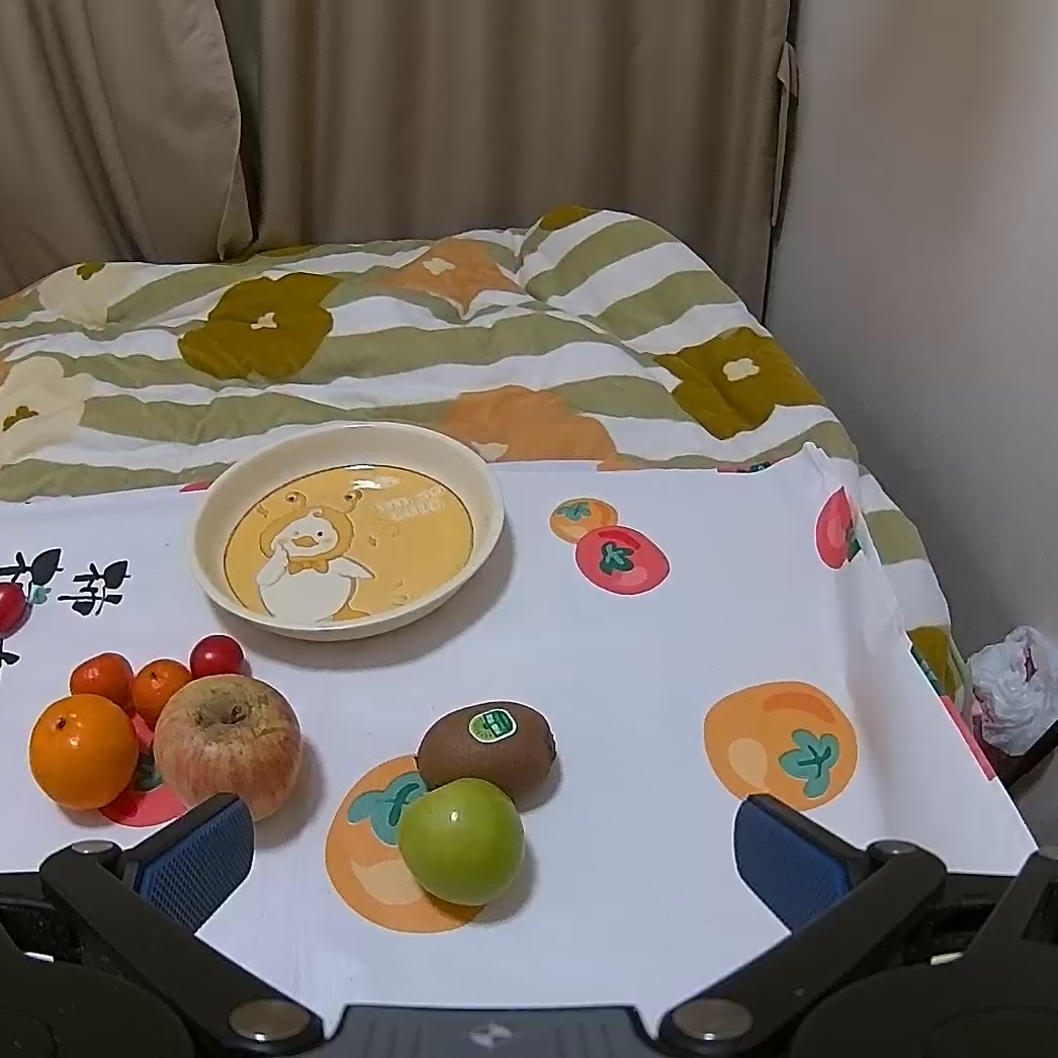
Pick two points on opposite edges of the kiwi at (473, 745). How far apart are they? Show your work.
True size ≈ 6.2 cm
Endpoints: (423, 738), (554, 757)
Size in the image = √((554 − 423)² + (757 − 738)²) = 132 px
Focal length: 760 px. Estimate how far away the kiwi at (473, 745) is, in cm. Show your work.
Distance from the camera = focal length × true size / size in the image = 760 × 6.2 / 132 = 35.7 cm
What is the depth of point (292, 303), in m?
1.039
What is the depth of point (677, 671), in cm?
41.7
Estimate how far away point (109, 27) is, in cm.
88.6
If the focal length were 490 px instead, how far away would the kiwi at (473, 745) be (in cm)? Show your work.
Distance from the camera = focal length × true size / size in the image = 490 × 6.2 / 132 = 23.0 cm
